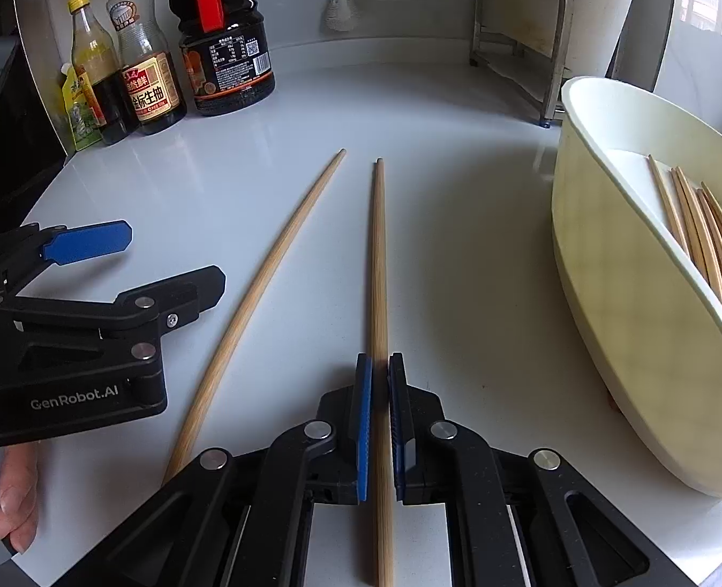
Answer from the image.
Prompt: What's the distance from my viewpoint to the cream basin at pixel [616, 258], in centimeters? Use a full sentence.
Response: Seen from the camera, the cream basin at pixel [616, 258] lies at a depth of 8.0 cm.

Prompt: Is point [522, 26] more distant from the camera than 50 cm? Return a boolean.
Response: false

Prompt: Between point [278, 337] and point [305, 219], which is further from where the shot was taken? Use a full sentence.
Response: Between point [278, 337] and point [305, 219], the one that lies farther from the camera is point [305, 219].

